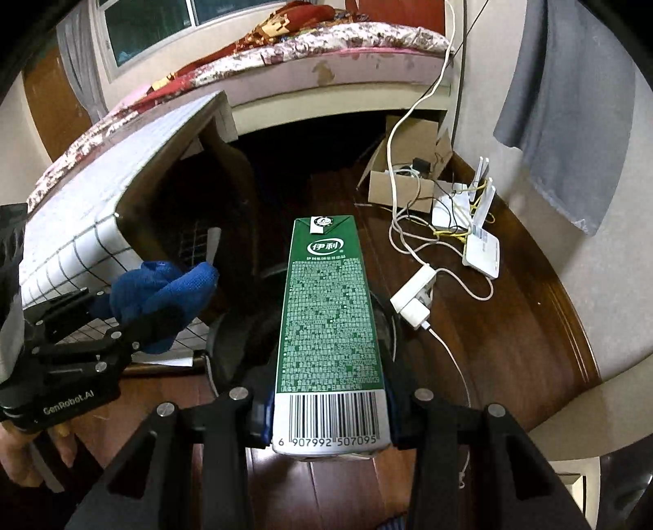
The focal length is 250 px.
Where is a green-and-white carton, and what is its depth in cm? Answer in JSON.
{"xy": [329, 398], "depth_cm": 7.7}
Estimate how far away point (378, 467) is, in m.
0.367
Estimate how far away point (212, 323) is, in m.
0.306
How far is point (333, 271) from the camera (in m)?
0.117
